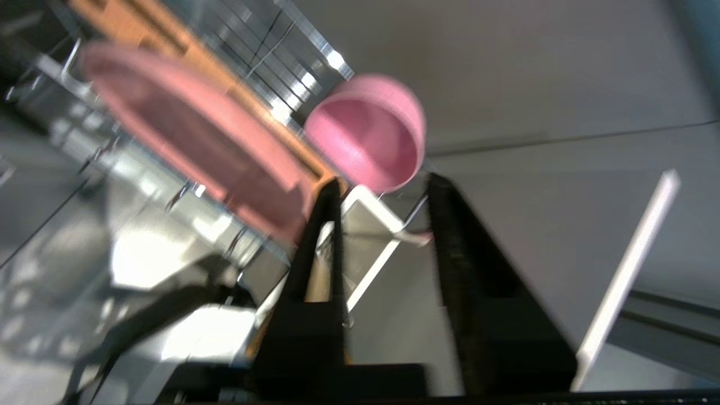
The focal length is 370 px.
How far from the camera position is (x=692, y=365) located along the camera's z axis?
474 mm

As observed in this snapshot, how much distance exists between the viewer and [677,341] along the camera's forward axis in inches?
19.29

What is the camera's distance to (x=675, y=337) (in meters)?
0.492

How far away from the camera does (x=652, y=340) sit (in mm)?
515

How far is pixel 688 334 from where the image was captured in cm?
48.0
